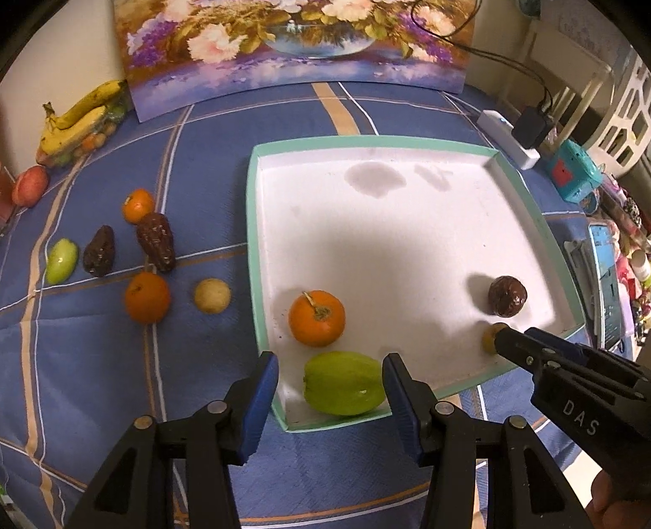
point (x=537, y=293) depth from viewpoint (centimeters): 19.7
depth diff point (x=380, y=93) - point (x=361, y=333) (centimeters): 16.5
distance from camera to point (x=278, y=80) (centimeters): 33.1
